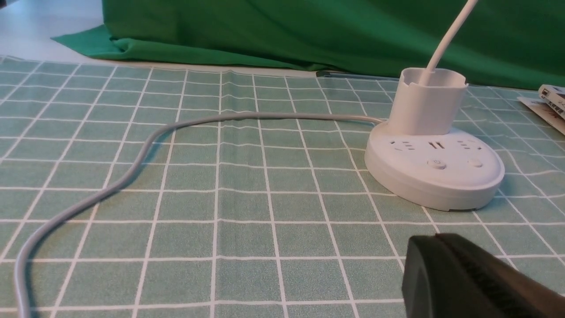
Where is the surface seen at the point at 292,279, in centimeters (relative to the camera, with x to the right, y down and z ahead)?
(0.6, 8.3, 28.7)

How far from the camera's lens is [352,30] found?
60.0cm

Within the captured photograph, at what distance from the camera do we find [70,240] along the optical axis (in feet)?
0.966

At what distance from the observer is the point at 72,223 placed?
30.9 centimetres

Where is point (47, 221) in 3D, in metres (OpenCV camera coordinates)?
(-0.182, 0.044, 0.307)

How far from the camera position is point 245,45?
0.620 m

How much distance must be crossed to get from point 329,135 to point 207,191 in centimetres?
17.3

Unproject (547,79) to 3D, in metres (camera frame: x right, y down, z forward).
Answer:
(0.430, -0.138, 0.655)

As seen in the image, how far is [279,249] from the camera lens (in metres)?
0.310

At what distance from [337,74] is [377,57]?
71mm

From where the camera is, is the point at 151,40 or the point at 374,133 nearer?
the point at 374,133

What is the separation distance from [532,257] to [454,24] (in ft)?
0.734

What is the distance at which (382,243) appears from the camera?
328mm

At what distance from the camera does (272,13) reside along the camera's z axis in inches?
23.41

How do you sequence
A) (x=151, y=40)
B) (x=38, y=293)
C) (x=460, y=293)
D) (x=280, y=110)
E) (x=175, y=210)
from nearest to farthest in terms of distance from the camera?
(x=460, y=293) < (x=38, y=293) < (x=175, y=210) < (x=280, y=110) < (x=151, y=40)

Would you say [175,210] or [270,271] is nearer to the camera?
[270,271]

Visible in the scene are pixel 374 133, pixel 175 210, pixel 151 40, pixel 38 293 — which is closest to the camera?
pixel 38 293

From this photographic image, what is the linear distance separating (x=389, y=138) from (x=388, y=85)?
8.52 inches

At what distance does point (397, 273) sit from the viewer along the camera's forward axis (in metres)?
0.303

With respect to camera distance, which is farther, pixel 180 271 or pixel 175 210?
pixel 175 210

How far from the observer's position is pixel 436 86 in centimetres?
42.2

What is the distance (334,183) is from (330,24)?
1.014 ft

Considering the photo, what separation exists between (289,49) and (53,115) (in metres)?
0.345
